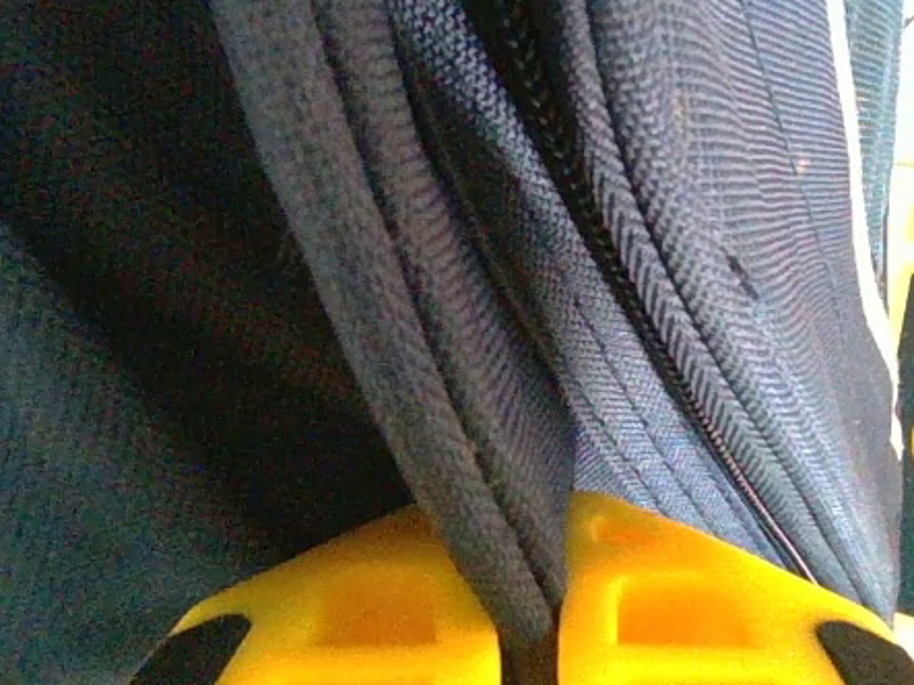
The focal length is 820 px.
how far to the zipper at (518, 79) from the fingertips
A. 54 mm
B. 28 mm
=> A
